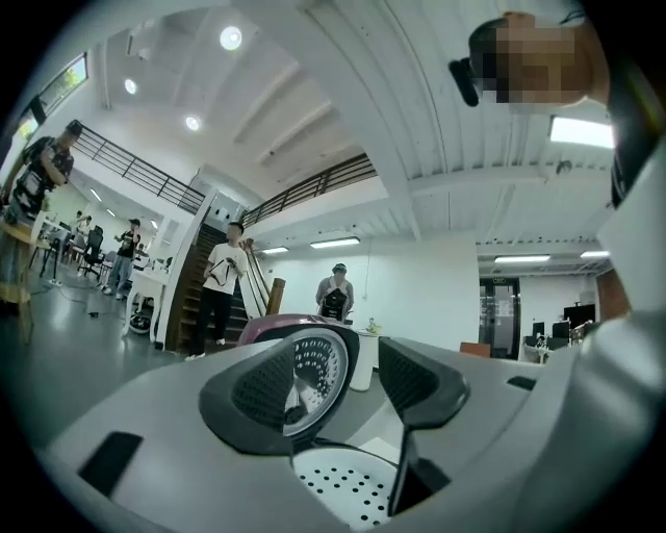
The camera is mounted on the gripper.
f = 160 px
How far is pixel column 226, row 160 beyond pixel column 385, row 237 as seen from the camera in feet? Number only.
5.6
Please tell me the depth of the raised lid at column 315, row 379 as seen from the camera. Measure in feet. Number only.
0.8
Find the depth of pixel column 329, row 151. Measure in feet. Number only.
16.4
